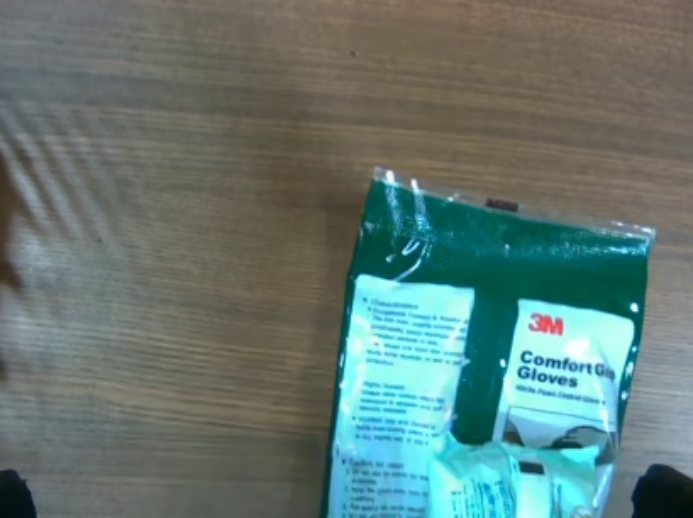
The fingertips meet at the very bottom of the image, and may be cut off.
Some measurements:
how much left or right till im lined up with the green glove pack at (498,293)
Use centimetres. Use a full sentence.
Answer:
Lining my fingers up with the green glove pack at (498,293) takes a sideways move of 6.5 centimetres right.
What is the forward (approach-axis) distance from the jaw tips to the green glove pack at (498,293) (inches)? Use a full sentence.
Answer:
Projected onto the approach axis, the distance from the fingertips to the green glove pack at (498,293) comes to 5.6 inches.
